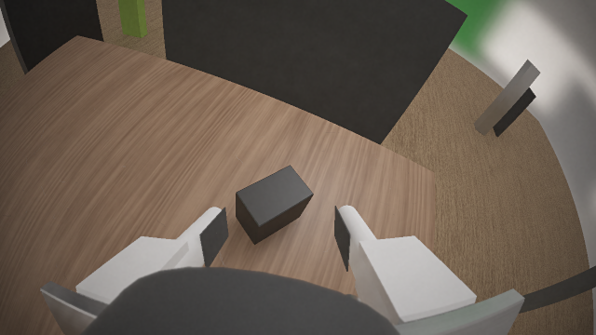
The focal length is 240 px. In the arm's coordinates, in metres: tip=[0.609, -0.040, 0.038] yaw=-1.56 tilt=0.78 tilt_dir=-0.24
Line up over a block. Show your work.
Block: at (271, 203)
Where the gripper would land if lowered vertically: (260, 263)
Error right in the picture: about 0.001 m
Error up in the picture: about 0.039 m
Picture right, in the arm's axes = (cos(yaw), sin(yaw)) = (cos(-1.56), sin(-1.56)) = (0.011, -1.000)
Picture up, in the arm's axes = (-sin(yaw), cos(yaw)) = (1.000, 0.011)
Move = error right * picture right + error up * picture up = 0.001 * (0.011, -1.000) + 0.039 * (1.000, 0.011) = (0.039, -0.001) m
Goal = tip + move = (0.609, -0.040) + (0.039, -0.001) = (0.648, -0.041) m
Distance to move = sqrt(0.039^2 + (-0.001)^2) = 0.039 m
Already lined up (within 0.02 m)? 0.039 >= 0.02, so no
